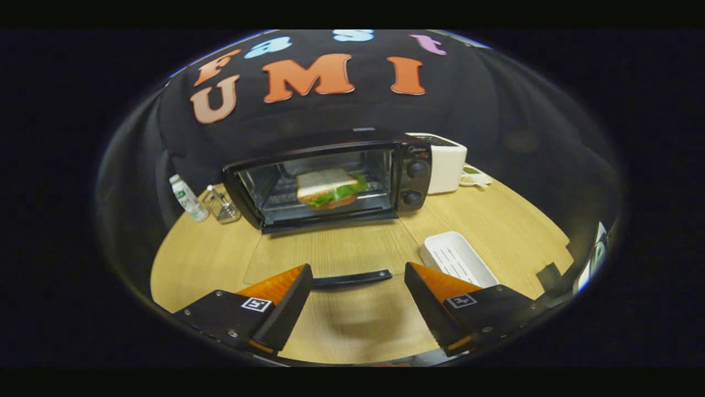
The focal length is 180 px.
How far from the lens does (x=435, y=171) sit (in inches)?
15.68

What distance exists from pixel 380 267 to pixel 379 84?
0.758 meters

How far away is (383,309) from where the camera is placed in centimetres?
22.7

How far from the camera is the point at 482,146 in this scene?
796 millimetres

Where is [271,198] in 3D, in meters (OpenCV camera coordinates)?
(-0.207, -0.021, 0.399)

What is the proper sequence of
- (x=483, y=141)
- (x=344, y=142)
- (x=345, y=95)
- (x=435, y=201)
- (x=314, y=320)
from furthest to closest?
(x=483, y=141)
(x=345, y=95)
(x=435, y=201)
(x=344, y=142)
(x=314, y=320)

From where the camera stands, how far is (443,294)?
89 mm

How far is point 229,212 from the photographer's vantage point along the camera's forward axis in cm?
43.1

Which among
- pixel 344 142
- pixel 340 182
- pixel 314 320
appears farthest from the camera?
pixel 340 182

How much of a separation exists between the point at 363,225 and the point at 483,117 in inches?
37.08

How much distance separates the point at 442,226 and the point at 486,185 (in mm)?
291

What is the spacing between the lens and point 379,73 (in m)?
0.541

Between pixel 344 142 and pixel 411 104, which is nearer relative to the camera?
pixel 344 142

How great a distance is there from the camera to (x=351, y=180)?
340mm

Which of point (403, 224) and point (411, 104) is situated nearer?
point (403, 224)

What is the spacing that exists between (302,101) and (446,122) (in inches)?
26.63

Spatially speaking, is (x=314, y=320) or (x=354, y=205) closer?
(x=314, y=320)

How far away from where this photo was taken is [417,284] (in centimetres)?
12.2

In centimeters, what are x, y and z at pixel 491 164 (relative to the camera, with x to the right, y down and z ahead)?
(81.0, -28.6, 83.8)

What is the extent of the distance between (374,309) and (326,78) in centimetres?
84.2

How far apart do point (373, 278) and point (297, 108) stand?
2.476ft

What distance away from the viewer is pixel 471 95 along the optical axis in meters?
0.596

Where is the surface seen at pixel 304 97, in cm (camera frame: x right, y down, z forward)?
(-21.9, -51.2, 59.4)
